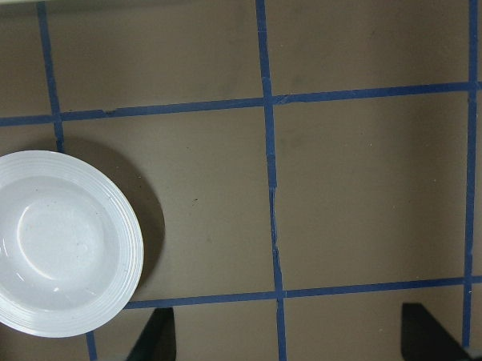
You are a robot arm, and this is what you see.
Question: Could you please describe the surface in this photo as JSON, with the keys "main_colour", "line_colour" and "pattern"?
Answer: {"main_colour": "brown", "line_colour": "dark blue", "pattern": "grid"}

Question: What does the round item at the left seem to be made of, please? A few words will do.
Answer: Smooth ceramic or plastic

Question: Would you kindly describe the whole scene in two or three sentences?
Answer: A white round dish, like a plate or shallow bowl, sits at the left on a brown surface marked with a grid of dark blue lines. The rest of the surface is mostly empty. Two dark shapes, probably the tips of the gripper, poke in at the bottom edge.

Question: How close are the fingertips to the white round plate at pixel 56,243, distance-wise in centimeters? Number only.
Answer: 38.6

